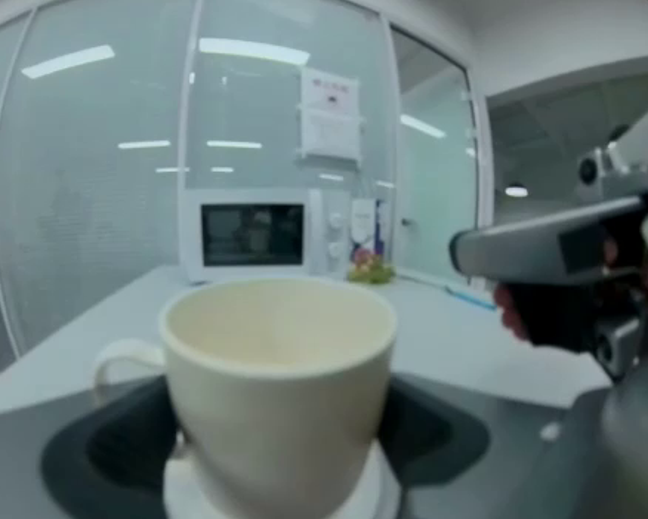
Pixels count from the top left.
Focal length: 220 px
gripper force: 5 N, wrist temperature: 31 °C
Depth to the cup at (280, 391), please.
3.9 centimetres
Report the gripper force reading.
5 N
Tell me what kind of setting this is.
It looks like an indoor office-like space with glass partitions and a white table.
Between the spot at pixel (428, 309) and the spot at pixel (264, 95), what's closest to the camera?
the spot at pixel (428, 309)
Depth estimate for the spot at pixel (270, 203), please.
52.9 centimetres
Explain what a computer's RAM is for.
RAM temporarily holds the data and programs that the computer is currently using.
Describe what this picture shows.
A cream-coloured cup is held up close to the camera in front of a white table with a white microwave on it, with part of a robotic device at the right.
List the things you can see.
A cream cup, a white microwave, a small pink and green object, a paper notice, glass panels, ceiling lights and grey and black robotic parts.
